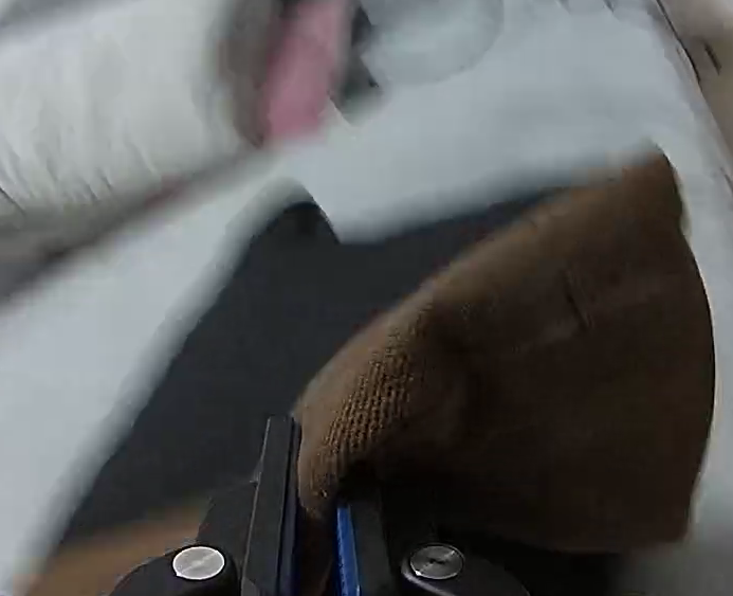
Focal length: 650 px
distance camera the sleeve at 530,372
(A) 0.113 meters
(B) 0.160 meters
(A) 0.113 meters
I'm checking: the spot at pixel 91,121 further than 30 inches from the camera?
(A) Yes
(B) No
(A) Yes
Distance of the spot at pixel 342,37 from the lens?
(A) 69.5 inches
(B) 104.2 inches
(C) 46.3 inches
(C) 46.3 inches
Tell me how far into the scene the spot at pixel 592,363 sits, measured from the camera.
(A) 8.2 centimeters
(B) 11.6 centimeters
(B) 11.6 centimeters
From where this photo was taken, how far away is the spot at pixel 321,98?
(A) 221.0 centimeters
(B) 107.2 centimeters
(B) 107.2 centimeters
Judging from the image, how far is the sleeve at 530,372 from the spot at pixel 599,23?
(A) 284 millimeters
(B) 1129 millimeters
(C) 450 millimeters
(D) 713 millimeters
(D) 713 millimeters
